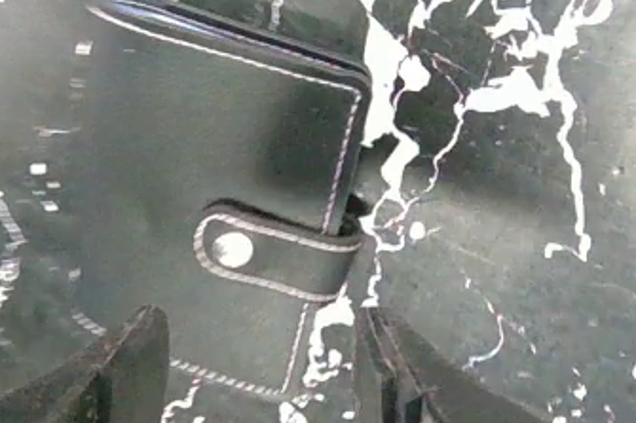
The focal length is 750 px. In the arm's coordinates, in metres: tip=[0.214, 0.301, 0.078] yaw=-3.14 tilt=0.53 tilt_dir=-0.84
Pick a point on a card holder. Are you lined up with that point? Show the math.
Card holder: at (219, 141)
Going straight down, the gripper lands at: (331, 216)
Offset right in the picture ~ -0.030 m
Offset up in the picture ~ 0.017 m
Picture right, in the arm's axes = (cos(yaw), sin(yaw)) = (cos(-3.14), sin(-3.14)) = (-1.000, -0.002)
Picture up, in the arm's axes = (-sin(yaw), cos(yaw)) = (0.002, -1.000)
Move = offset right * picture right + offset up * picture up = -0.030 * (-1.000, -0.002) + 0.017 * (0.002, -1.000) = (0.030, -0.017) m
New position = tip + move = (0.214, 0.301) + (0.030, -0.017) = (0.244, 0.284) m
Length of the move = sqrt(0.030**2 + (-0.017)**2) = 0.034 m
Lined up (within 0.02 m)? 0.034 >= 0.02, so no
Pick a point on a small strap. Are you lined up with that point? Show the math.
Small strap: at (249, 247)
Going straight down, the gripper lands at: (331, 216)
Offset right in the picture ~ -0.020 m
Offset up in the picture ~ -0.009 m
Picture right, in the arm's axes = (cos(yaw), sin(yaw)) = (cos(-3.14), sin(-3.14)) = (-1.000, -0.002)
Picture up, in the arm's axes = (-sin(yaw), cos(yaw)) = (0.002, -1.000)
Move = offset right * picture right + offset up * picture up = -0.020 * (-1.000, -0.002) + (-0.009) * (0.002, -1.000) = (0.020, 0.009) m
New position = tip + move = (0.214, 0.301) + (0.020, 0.009) = (0.234, 0.310) m
Length of the move = sqrt(0.020**2 + 0.009**2) = 0.022 m
Lined up (within 0.02 m)? 0.022 >= 0.02, so no
